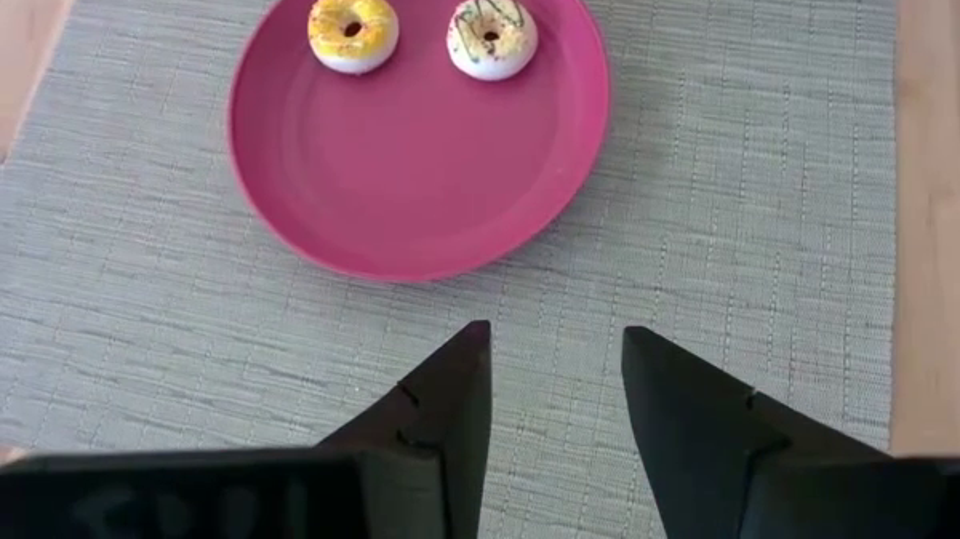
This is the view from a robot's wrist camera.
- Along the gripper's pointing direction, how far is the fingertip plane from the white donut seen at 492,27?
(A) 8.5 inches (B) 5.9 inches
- (A) 8.5 inches
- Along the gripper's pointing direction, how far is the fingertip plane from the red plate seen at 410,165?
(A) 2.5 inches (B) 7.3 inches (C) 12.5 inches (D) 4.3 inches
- (B) 7.3 inches
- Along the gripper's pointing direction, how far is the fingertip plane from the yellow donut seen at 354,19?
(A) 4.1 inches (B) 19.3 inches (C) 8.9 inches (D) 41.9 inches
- (C) 8.9 inches
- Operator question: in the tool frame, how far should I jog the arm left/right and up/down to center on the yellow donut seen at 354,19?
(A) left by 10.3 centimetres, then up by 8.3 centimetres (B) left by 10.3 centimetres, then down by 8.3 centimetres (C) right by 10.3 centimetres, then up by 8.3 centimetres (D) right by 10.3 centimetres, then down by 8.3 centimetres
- (A) left by 10.3 centimetres, then up by 8.3 centimetres
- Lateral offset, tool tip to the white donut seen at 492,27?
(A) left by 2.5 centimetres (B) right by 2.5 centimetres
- (A) left by 2.5 centimetres
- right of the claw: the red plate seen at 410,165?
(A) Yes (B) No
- (B) No
